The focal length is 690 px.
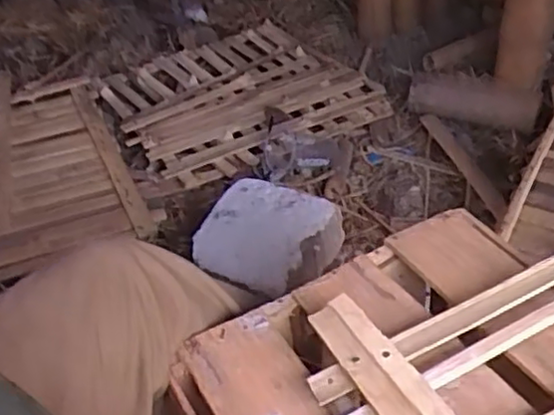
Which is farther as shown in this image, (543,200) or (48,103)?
(48,103)

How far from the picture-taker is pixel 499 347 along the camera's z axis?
589 mm

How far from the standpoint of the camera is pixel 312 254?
1.02 meters

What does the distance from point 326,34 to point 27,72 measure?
71.6 centimetres

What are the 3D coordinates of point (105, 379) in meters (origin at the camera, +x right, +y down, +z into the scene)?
(-0.138, 0.138, 0.561)

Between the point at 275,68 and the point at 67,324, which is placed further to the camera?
the point at 275,68

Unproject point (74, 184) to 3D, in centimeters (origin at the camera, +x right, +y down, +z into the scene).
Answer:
(-33.9, -3.8, 116.3)

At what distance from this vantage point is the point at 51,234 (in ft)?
3.64

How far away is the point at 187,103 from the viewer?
4.694 ft

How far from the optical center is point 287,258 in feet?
3.33

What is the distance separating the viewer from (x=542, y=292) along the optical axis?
61.9cm

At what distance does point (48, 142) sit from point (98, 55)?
0.48 meters

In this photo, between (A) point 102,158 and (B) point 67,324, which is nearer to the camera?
(B) point 67,324

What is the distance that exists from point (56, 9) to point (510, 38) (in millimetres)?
1083

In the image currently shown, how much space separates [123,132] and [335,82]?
0.45 metres

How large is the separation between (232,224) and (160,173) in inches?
10.22

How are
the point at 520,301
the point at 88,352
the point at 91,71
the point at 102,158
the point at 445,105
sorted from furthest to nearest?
1. the point at 91,71
2. the point at 445,105
3. the point at 102,158
4. the point at 520,301
5. the point at 88,352

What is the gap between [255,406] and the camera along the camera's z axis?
58.9 cm

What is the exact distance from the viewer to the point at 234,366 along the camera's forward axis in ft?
2.00

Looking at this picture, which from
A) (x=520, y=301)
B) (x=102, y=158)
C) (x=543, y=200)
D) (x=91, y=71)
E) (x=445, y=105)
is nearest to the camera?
(x=520, y=301)

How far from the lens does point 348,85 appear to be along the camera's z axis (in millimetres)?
1470

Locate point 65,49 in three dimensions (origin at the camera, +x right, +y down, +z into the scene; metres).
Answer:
(-0.490, -0.367, 1.606)

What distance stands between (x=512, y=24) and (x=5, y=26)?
1.17m
